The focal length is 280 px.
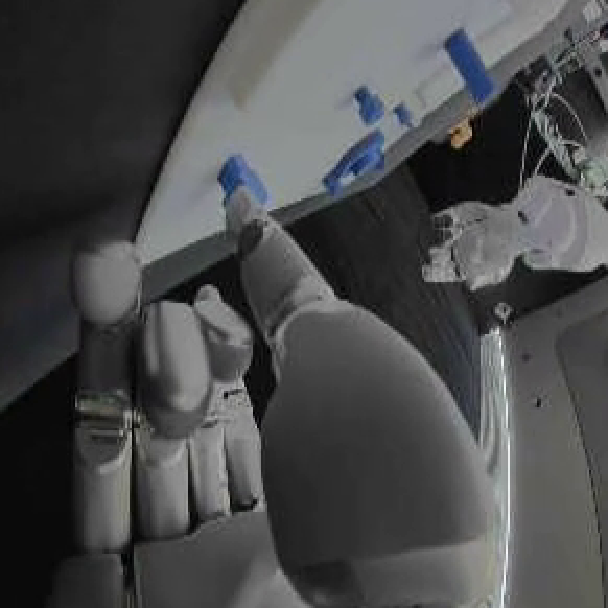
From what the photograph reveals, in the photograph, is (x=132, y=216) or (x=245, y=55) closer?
(x=245, y=55)

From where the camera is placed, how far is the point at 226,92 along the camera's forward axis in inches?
3.56

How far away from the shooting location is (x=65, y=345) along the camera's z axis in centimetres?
16.6

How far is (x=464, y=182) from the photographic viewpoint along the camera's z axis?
2.516 metres

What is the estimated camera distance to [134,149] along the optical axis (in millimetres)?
92

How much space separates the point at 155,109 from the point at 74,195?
0.040 meters

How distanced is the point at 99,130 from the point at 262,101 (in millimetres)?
58

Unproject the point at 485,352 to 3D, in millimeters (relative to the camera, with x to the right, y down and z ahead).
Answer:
(1804, 332, 2455)

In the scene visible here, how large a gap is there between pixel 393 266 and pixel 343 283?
1.858ft

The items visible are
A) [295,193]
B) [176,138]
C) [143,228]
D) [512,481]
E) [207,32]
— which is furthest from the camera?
[512,481]

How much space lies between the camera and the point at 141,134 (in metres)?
0.089

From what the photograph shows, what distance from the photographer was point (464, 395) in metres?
1.824

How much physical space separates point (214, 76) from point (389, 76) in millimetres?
114

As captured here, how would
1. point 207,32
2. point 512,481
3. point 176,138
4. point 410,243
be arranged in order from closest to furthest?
1. point 207,32
2. point 176,138
3. point 512,481
4. point 410,243

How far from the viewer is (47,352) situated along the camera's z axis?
0.484ft

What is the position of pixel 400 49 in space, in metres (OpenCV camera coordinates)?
(0.050, -0.104, 0.120)

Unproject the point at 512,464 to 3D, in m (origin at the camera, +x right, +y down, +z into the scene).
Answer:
(1.310, 0.740, 1.348)

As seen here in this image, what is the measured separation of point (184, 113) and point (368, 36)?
0.254 feet

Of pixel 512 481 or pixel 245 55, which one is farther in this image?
pixel 512 481

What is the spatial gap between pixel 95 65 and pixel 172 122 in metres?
0.044

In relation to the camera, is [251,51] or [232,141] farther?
[232,141]

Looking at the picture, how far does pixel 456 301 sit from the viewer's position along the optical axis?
237.6cm

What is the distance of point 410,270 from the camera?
1.713m
